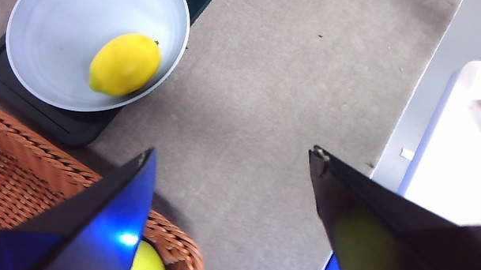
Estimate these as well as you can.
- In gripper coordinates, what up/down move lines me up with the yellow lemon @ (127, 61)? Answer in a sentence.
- The gripper's vertical error to the yellow lemon @ (127, 61), expressed in its own frame, is 3.2 cm down.
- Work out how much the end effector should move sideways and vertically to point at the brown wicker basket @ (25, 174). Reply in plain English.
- 21.3 cm to the left and 14.1 cm down, then it's aligned.
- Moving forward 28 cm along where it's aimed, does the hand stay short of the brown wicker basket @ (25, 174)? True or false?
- false
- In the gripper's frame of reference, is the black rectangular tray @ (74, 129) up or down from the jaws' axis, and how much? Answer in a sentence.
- The up/down offset of the black rectangular tray @ (74, 129) from the tool axis, in the tool frame, is 10.8 cm down.
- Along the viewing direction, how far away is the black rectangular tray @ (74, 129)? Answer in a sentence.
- The black rectangular tray @ (74, 129) sits about 39.1 cm away.
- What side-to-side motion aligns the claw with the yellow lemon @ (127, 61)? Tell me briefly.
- Just about 10.8 cm to the left.
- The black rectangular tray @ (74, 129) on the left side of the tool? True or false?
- true
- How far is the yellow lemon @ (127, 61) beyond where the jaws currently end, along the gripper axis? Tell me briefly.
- Roughly 23.4 cm.
